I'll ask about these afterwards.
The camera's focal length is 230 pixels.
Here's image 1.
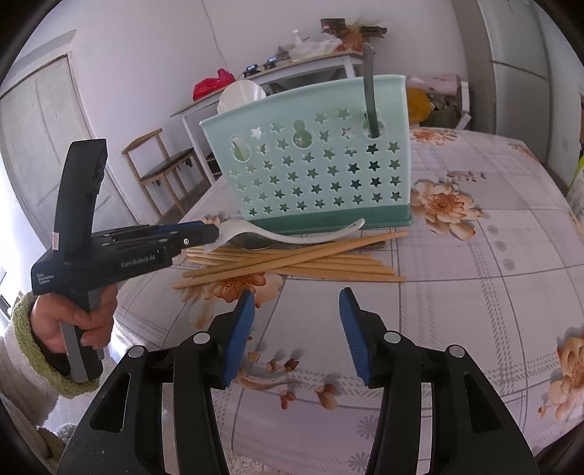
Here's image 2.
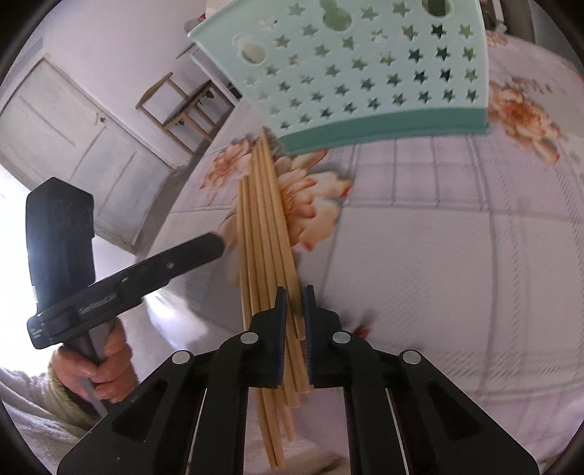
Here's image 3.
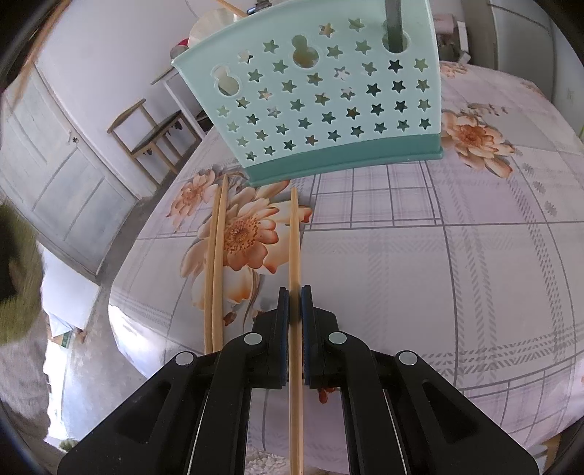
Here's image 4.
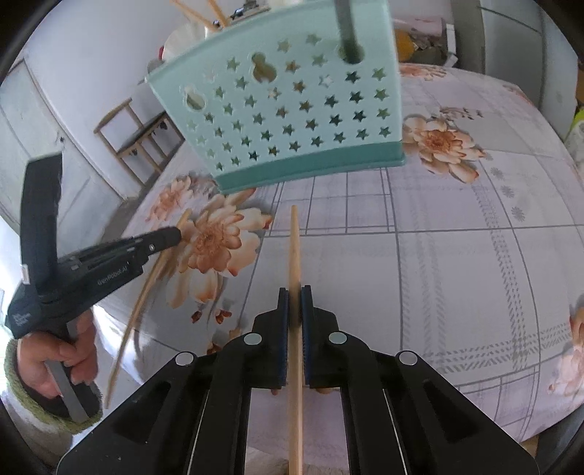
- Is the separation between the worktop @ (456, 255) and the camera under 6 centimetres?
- No
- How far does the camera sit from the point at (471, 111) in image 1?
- Approx. 114.8 centimetres
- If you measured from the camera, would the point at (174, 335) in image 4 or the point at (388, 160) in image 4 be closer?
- The point at (174, 335) in image 4
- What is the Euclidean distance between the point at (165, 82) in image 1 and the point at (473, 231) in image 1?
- Approx. 228.1 centimetres
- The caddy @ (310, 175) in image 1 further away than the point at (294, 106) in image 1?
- Yes
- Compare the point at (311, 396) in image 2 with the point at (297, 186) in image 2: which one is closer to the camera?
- The point at (311, 396) in image 2
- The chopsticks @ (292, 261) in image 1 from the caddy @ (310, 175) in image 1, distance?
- Approx. 8.7 centimetres
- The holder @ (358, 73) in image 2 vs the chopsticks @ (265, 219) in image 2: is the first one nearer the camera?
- Yes
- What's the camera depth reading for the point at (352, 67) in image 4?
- Approx. 10.6 centimetres
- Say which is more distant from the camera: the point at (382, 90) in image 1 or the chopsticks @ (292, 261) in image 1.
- The chopsticks @ (292, 261) in image 1
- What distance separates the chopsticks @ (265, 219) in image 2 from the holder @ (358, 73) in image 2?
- Approx. 12.2 centimetres
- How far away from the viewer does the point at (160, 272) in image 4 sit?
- Approx. 17.8 centimetres
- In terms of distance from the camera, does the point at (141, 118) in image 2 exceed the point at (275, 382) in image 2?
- Yes
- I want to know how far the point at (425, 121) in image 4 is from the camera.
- Approx. 19.2 centimetres
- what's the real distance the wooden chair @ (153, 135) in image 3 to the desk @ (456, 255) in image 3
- Approx. 160.7 centimetres
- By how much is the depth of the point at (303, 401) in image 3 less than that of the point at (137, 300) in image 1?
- 16.0 centimetres
